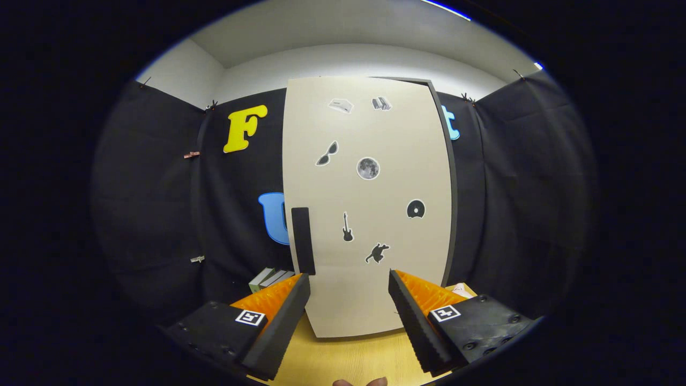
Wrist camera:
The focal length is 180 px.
What's the camera depth reading for point x=313, y=69? (in cm) Number only. 93.3
What's the straight distance from point x=409, y=134 over to point x=265, y=177? (in cm) Number only. 72.2
Between point x=257, y=231 and point x=266, y=154, what's the distance? (in cm) Number only. 45.5
Work out how far point x=409, y=134 is from the camera's viewpoint. (in cm) Number only. 30.8
What's the camera's distance to point x=257, y=231? (in cm) Number only. 81.2
Find the distance between point x=256, y=80 and the camera. (in cm) Number only. 89.7
